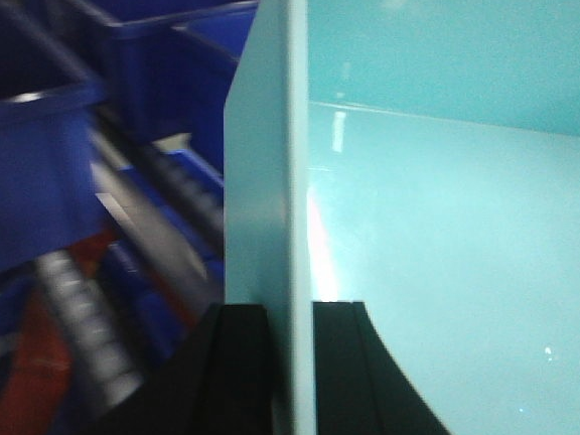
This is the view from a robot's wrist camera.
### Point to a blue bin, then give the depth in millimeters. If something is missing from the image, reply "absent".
(450, 255), 228 mm

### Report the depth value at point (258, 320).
110 mm.

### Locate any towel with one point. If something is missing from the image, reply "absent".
absent

